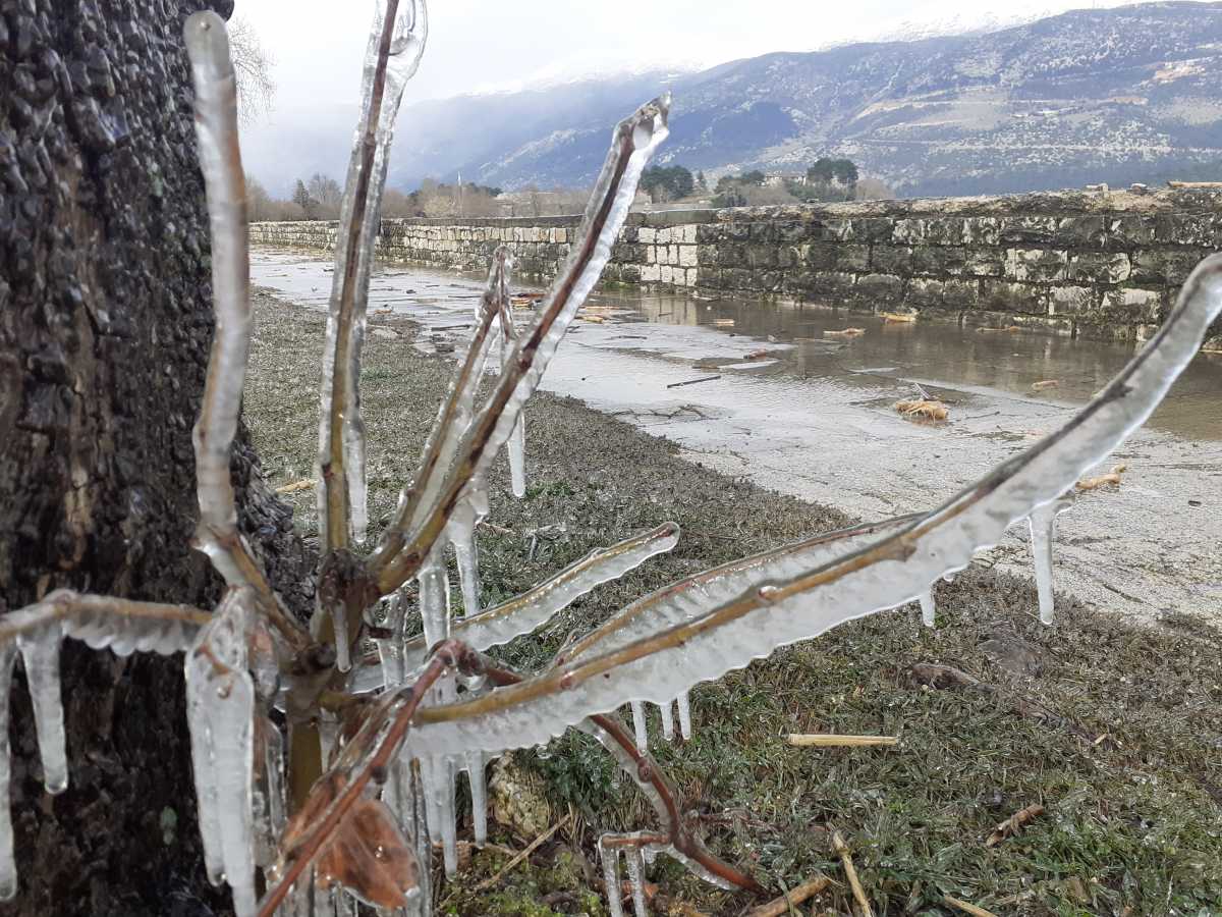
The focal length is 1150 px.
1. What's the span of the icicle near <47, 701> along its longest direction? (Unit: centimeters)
8.1
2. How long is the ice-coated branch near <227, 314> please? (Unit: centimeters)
29.5
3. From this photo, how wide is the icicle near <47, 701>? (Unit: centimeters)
1.5
